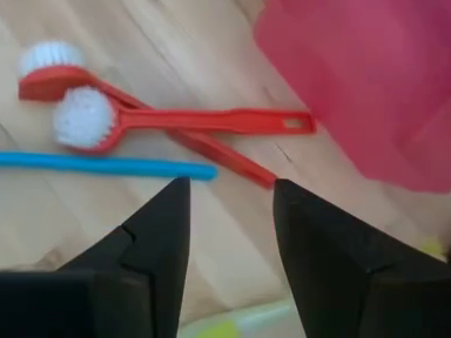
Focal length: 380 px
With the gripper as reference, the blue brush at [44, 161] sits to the left.
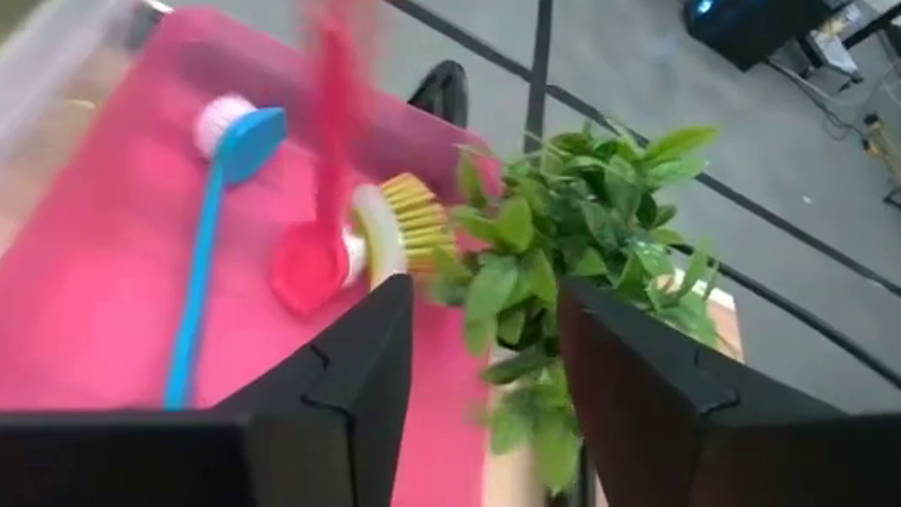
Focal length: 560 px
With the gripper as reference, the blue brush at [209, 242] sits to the left.
